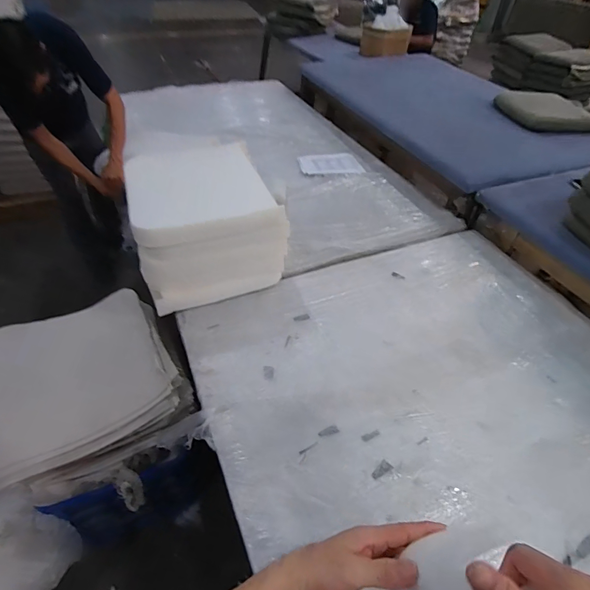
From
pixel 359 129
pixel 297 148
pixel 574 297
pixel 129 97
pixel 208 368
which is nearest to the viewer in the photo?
pixel 208 368

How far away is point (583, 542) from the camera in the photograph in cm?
75.6

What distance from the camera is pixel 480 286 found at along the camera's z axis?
1.272 meters

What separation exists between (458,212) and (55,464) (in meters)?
1.649

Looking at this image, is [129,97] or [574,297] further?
[129,97]

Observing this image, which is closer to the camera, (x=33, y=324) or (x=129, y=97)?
(x=33, y=324)

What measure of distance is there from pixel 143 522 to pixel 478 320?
1273mm

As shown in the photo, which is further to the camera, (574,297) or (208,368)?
(574,297)

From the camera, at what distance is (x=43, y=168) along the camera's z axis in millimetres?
1646

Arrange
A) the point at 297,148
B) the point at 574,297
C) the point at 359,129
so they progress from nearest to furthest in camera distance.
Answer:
the point at 574,297 → the point at 297,148 → the point at 359,129

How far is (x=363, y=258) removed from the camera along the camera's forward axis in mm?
1364

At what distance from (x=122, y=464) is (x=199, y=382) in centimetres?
39.6

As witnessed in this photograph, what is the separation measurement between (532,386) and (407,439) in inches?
15.80

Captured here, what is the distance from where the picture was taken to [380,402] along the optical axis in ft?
3.143

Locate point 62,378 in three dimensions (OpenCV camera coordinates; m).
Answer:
(-0.670, 0.242, 1.025)

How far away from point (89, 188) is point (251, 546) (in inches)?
69.05

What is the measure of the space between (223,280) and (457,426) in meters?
0.753

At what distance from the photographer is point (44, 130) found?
57.80 inches

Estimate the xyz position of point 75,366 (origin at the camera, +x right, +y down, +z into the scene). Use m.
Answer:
(-0.644, 0.210, 1.048)

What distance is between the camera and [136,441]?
1035mm

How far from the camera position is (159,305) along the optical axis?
1.083m

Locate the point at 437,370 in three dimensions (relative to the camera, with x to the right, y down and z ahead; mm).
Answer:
(392, 210, 1034)

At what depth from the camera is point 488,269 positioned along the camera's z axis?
1.340 meters
